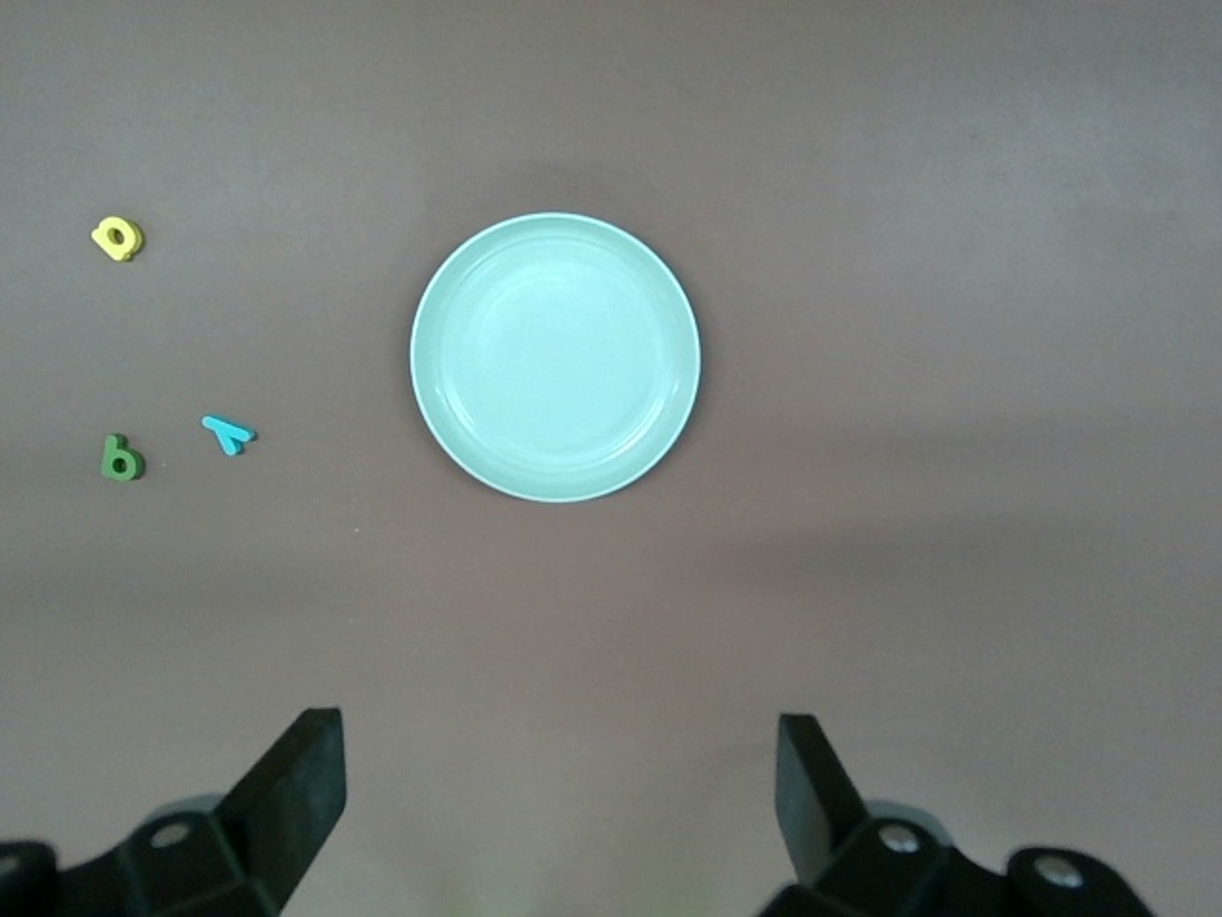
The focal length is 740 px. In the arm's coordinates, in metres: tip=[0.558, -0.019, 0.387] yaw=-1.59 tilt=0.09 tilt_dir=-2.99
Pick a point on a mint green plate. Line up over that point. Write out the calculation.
Mint green plate: at (554, 333)
Spot straight below the gripper: (586, 434)
Offset right in the image ≈ -0.020 m
Offset up in the image ≈ 0.073 m
Image right, in the arm's axes = (cos(yaw), sin(yaw)) = (cos(-1.59), sin(-1.59)) = (-0.019, -1.000)
Image up, in the arm's axes = (-sin(yaw), cos(yaw)) = (1.000, -0.019)
Move = offset right × image right + offset up × image up = -0.020 × (-0.019, -1.000) + 0.073 × (1.000, -0.019) = (0.073, 0.019) m
Target = tip + move = (0.558, -0.019) + (0.073, 0.019) = (0.631, 0.000) m
Distance to move = √(0.073² + 0.019²) = 0.075 m
Lined up to begin with (within 0.02 m)? 0.075 ≥ 0.02, so no
